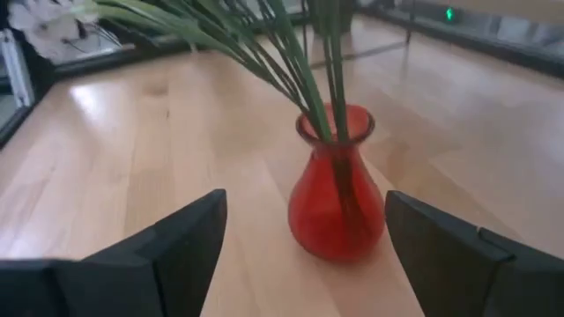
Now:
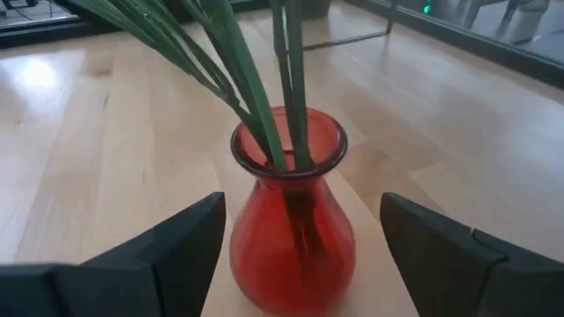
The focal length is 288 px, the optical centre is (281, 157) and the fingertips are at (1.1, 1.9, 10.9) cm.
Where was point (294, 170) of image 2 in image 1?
[338, 142]
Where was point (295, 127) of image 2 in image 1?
[338, 113]
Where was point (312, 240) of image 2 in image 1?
[353, 199]
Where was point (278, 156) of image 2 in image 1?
[327, 133]
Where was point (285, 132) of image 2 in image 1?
[331, 119]
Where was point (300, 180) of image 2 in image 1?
[342, 149]
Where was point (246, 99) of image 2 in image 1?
[305, 96]
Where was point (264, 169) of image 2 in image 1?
[318, 140]
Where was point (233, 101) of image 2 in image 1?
[296, 99]
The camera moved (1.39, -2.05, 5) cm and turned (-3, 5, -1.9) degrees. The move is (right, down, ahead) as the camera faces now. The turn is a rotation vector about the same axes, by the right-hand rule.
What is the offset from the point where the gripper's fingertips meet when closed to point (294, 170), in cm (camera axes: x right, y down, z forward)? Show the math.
Same point in image 1: (338, 142)
Lens distortion: small
Corrected for the turn = (338, 142) rotated by (3, -5, 1.9) degrees = (313, 129)
Disparity in y = 129 − 170 = -41 px
Pixels from centre = 129 − 157 = -28 px
Depth = (focal length × move down − pixels from centre × move ahead) / disparity = (288 × (-2.05) − (-28) × 5) / (-41) = (-590.4 − (-140)) / (-41) = -450.4 / (-41) = 11.0 cm
Right of the camera = (x − centre x) × depth / focal length = (294 − 281) × 11.0 / 288 = 0.5 cm
Down from the camera = (y − centre y) × depth / focal length = (170 − 157) × 11.0 / 288 = 0.5 cm
From the fingertips = (right, down, depth) − fingertips = (0.5, 0.5, 11.0) − (1.1, 1.9, 10.9) = (-0.6, -1.4, 0.1) cm
Between the fingers? maybe
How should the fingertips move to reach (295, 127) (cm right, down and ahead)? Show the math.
Same point in image 1: (338, 113)
Lens distortion: small
Corrected for the turn = (338, 113) rotated by (3, -5, 1.9) degrees = (314, 100)
Disparity in y = 100 − 127 = -27 px
Pixels from centre = 100 − 157 = -57 px
Depth = (focal length × move down − pixels from centre × move ahead) / disparity = (288 × (-2.05) − (-57) × 5) / (-27) = (-590.4 − (-285)) / (-27) = -305.4 / (-27) = 11.3 cm
Right of the camera = (x − centre x) × depth / focal length = (295 − 281) × 11.3 / 288 = 0.5 cm
Down from the camera = (y − centre y) × depth / focal length = (127 − 157) × 11.3 / 288 = -1.2 cm
From the fingertips = (right, down, depth) − fingertips = (0.5, -1.2, 11.3) − (1.1, 1.9, 10.9) = (-0.6, -3.1, 0.4) cm
Between the fingers? no
